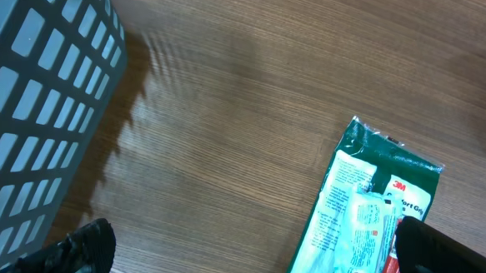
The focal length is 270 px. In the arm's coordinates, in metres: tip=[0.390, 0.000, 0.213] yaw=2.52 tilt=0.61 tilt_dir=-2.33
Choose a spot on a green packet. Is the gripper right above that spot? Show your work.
Green packet: at (373, 163)
Where the gripper would land: (237, 194)
Gap right in the image: about 0.162 m
Gap up in the image: about 0.036 m
Image right, in the arm's axes = (cos(yaw), sin(yaw)) = (cos(2.52), sin(2.52)) = (-0.813, 0.582)
Image up, in the arm's axes = (-sin(yaw), cos(yaw)) = (-0.582, -0.813)
Move = gap right * image right + gap up * image up = 0.162 * (-0.813, 0.582) + 0.036 * (-0.582, -0.813) = (-0.153, 0.065) m
Target = tip + move = (0.390, 0.000) + (-0.153, 0.065) = (0.237, 0.065) m
Length of the move = sqrt((-0.153)^2 + 0.065^2) = 0.166 m
Lined up (within 0.02 m)? 0.166 >= 0.02, so no
